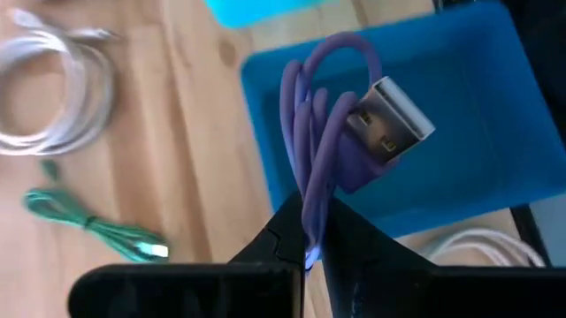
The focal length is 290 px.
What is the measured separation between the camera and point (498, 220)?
0.31 metres

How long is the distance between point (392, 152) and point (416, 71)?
0.959ft

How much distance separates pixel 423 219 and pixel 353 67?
17.7 centimetres

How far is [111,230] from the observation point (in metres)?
0.29

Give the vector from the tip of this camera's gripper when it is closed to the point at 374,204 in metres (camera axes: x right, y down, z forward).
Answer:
(0.088, 0.028, 0.202)

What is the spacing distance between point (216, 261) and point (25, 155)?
0.24 meters

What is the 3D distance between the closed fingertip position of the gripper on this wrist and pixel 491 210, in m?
0.22

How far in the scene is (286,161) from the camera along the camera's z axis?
31.7 centimetres

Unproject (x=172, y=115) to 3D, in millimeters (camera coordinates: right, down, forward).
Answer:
(-126, -52, 322)

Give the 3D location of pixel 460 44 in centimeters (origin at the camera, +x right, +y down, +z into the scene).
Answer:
(19.5, -13.0, 31.5)

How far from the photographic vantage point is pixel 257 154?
0.32 m

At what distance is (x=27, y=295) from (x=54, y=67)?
24.9 centimetres

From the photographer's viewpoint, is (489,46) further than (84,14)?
No

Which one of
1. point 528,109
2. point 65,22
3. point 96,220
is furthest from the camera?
point 65,22

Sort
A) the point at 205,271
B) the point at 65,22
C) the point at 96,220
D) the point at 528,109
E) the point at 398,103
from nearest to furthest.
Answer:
the point at 205,271 → the point at 398,103 → the point at 528,109 → the point at 96,220 → the point at 65,22

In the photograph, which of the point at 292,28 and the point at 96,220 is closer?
the point at 96,220

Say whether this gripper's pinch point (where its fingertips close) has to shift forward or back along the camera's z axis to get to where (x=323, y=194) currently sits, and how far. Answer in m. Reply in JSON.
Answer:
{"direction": "back", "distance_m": 0.027}

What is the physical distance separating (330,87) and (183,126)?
171 mm

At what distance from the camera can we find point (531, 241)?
0.30 m

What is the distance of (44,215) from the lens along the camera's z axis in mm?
294

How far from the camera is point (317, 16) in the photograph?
0.34m

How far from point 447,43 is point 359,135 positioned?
304 millimetres

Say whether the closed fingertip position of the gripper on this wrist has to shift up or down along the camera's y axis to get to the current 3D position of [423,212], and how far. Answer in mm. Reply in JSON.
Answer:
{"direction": "down", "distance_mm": 35}

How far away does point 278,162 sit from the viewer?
31.4 centimetres

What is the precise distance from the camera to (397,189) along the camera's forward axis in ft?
1.03

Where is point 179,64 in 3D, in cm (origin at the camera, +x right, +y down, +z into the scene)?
(-12.2, -11.3, 33.2)
